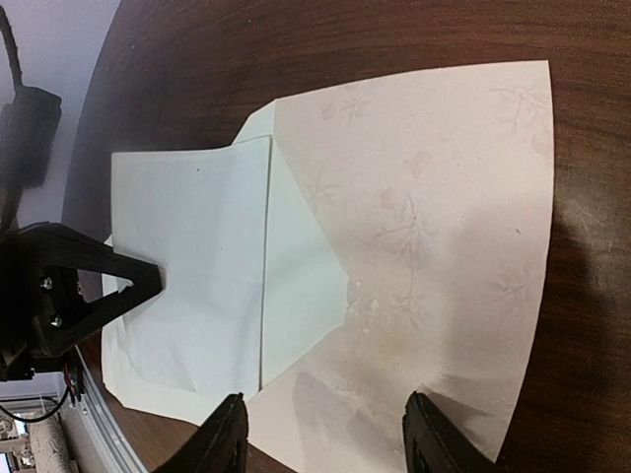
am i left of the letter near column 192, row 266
no
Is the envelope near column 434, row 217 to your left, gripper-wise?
no
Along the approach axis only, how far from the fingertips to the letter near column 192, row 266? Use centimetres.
8 centimetres
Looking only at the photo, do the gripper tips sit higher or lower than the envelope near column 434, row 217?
lower
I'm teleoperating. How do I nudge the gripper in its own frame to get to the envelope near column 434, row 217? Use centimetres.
right: 3 centimetres / up: 5 centimetres / forward: 3 centimetres
